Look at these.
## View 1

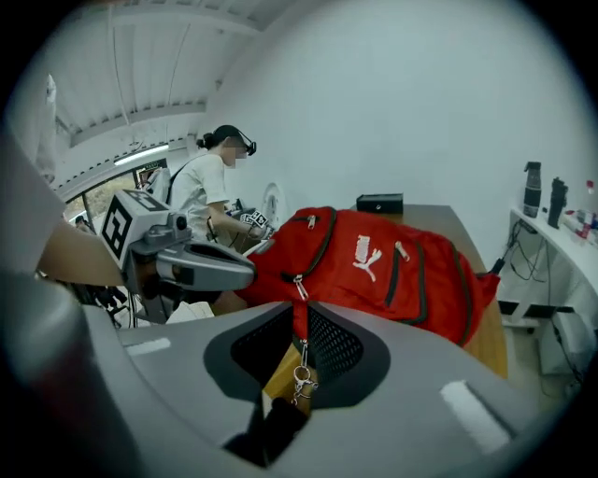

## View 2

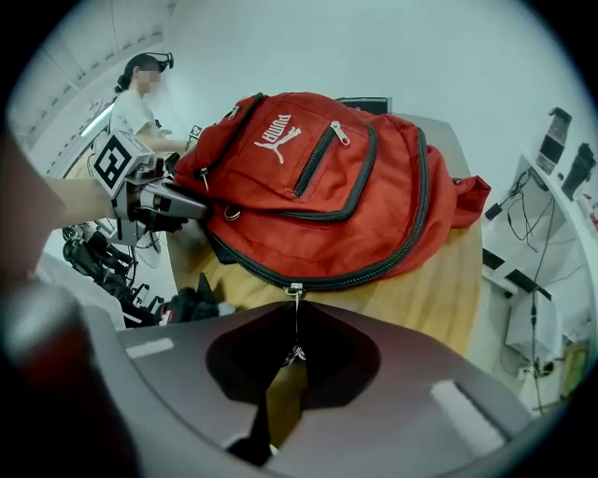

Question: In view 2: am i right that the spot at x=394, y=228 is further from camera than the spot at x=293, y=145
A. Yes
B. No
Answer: B

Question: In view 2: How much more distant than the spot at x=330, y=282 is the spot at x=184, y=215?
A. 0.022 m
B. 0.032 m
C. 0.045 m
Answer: C

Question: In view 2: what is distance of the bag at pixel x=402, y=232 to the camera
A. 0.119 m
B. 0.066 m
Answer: A

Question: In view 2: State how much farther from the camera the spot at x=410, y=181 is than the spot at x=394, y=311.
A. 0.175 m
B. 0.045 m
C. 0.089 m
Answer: B

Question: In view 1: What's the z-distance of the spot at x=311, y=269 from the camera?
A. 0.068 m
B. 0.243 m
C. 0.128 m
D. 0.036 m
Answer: B

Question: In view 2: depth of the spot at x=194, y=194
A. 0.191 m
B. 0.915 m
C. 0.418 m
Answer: A

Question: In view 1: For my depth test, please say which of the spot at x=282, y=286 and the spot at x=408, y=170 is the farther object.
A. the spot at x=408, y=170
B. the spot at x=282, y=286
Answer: A

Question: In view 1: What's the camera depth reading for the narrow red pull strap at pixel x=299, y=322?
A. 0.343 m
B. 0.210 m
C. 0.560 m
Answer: B

